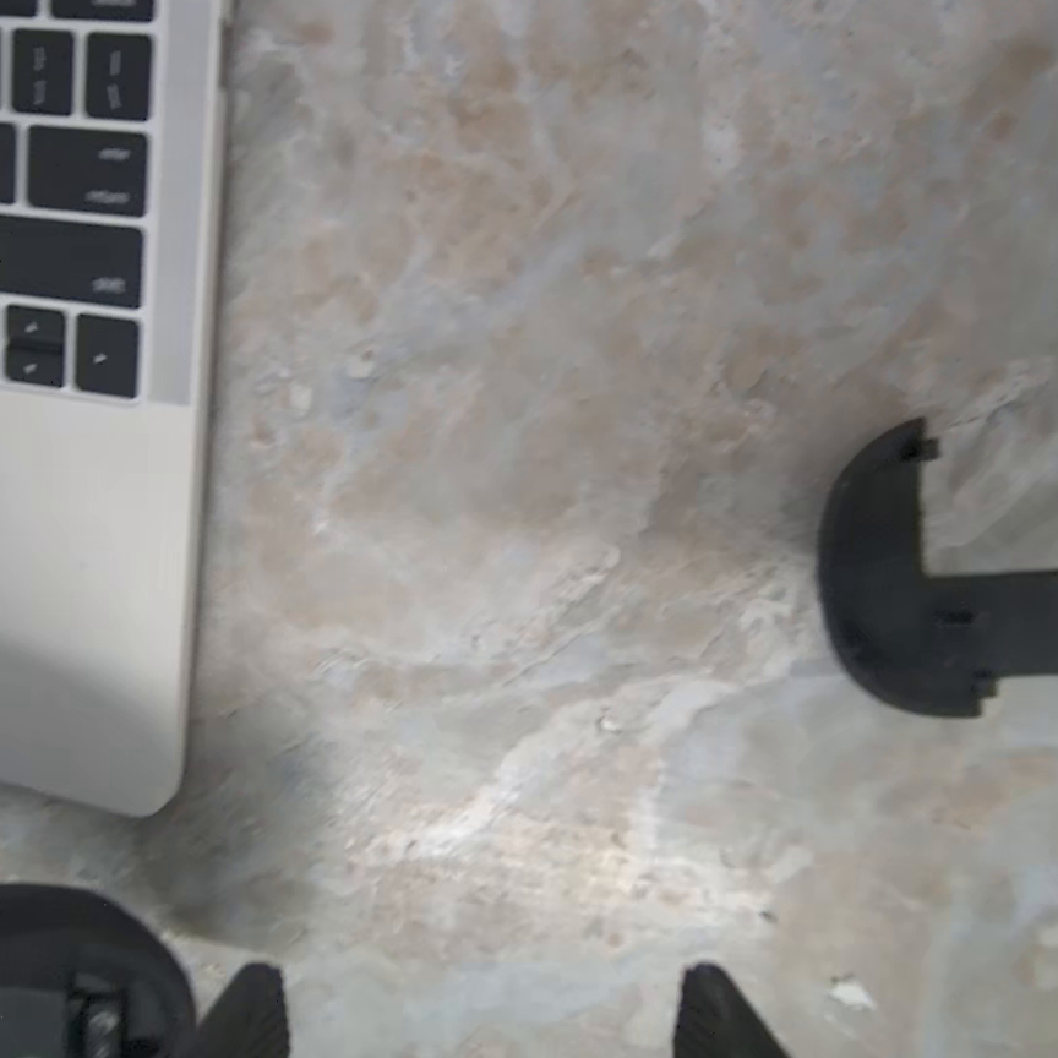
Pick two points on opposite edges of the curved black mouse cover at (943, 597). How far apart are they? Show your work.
Actual size ≈ 5.3 cm
Edges: (827, 499), (1036, 676)
Size in the image = √((1036 − 827)² + (676 − 499)²) = 274 px
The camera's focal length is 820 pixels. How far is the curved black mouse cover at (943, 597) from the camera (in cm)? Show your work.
Distance from the camera = focal length × actual size / size in the image = 820 × 5.3 / 274 = 15.9 cm
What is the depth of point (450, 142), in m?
0.178
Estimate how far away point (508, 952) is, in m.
0.200
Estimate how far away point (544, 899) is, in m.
0.196
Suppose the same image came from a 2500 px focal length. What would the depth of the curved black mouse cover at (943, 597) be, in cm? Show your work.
Distance from the camera = focal length × actual size / size in the image = 2500 × 5.3 / 274 = 48.4 cm
